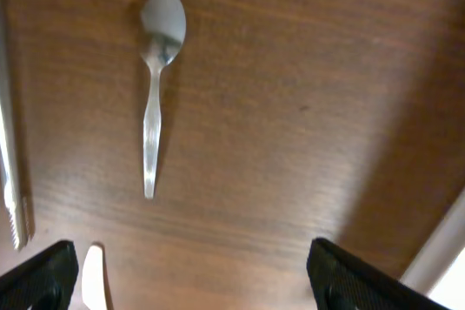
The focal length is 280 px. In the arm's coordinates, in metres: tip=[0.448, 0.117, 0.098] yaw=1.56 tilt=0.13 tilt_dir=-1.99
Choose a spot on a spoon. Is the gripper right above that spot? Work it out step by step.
Spoon: at (163, 17)
Where the gripper would land: (211, 142)
Offset right in the picture: about -0.031 m
Offset up in the picture: about 0.077 m
Picture right, in the arm's axes = (cos(yaw), sin(yaw)) = (cos(1.56), sin(1.56)) = (0.011, 1.000)
Picture up, in the arm's axes = (-sin(yaw), cos(yaw)) = (-1.000, 0.011)
Move = offset right * picture right + offset up * picture up = -0.031 * (0.011, 1.000) + 0.077 * (-1.000, 0.011) = (-0.077, -0.030) m
Target = tip + move = (0.448, 0.117) + (-0.077, -0.030) = (0.371, 0.087) m
Distance to move = sqrt((-0.077)^2 + (-0.030)^2) = 0.083 m
Lined up (within 0.02 m)? 0.083 >= 0.02, so no
